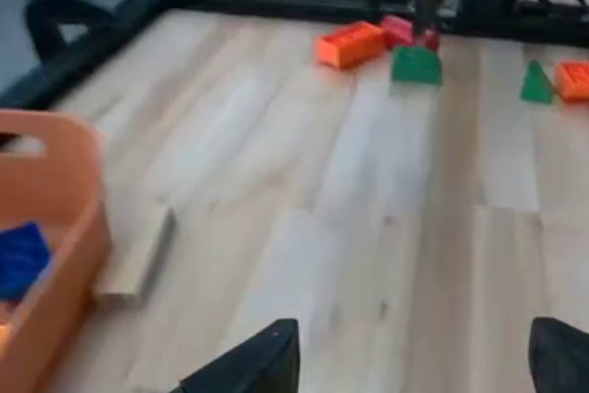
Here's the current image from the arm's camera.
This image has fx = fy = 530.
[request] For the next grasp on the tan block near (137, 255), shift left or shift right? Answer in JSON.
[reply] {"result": "left"}
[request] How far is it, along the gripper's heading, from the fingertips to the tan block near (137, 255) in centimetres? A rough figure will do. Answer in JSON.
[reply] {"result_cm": 18}
